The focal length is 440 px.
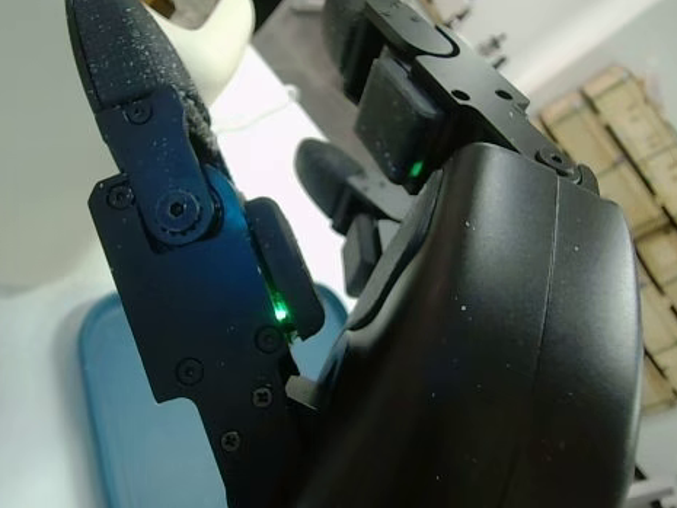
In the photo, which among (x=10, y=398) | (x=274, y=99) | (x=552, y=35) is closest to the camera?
(x=10, y=398)

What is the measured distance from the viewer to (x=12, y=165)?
16.0 centimetres

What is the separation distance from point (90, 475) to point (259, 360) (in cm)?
19.5

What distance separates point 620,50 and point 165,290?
10.460 feet

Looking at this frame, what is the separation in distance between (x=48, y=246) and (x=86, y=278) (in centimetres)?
5.9

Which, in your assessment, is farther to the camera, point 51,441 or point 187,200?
point 51,441

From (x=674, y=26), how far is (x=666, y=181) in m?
0.84

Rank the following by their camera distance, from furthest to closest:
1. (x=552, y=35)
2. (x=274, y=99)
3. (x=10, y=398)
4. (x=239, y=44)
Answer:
(x=552, y=35)
(x=274, y=99)
(x=10, y=398)
(x=239, y=44)

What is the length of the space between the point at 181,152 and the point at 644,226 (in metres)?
3.07

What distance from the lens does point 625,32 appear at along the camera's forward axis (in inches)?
98.16

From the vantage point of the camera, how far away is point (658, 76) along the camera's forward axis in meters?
2.45

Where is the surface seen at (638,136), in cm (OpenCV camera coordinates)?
(170.0, -66.9, 249.4)

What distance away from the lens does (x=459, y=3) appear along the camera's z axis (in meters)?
3.11

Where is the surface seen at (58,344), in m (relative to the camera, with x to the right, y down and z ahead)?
(-0.142, 0.046, 0.220)

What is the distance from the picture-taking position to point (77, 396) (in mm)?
216

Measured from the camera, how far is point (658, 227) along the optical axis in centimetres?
252.3

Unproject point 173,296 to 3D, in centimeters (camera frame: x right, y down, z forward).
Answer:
(-2.5, 0.6, 6.7)

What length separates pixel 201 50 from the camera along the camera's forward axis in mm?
144

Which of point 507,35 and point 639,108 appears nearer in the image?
point 639,108

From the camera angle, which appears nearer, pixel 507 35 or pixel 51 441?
pixel 51 441

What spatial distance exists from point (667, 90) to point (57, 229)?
3.11 meters

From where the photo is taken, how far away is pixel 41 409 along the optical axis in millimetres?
202

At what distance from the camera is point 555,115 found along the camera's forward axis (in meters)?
2.71
